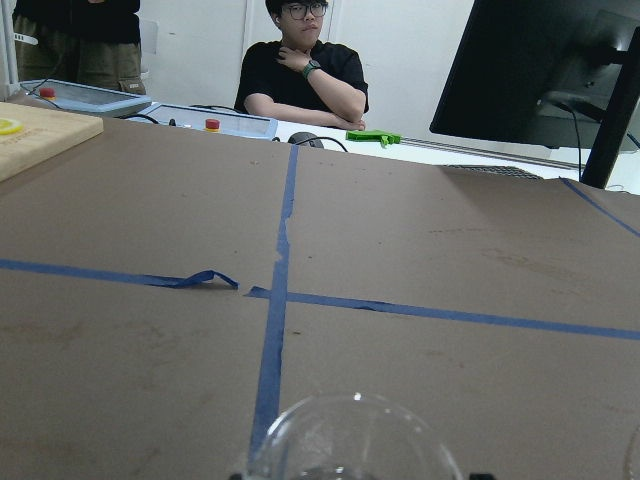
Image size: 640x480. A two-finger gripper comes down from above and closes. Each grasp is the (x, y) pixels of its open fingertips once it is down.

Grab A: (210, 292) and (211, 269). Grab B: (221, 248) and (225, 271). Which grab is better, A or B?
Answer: A

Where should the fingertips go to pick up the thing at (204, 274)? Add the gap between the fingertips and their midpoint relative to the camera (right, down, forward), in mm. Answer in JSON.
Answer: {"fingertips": [[208, 300], [211, 262]], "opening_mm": 46, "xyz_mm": [-70, 26, 290]}

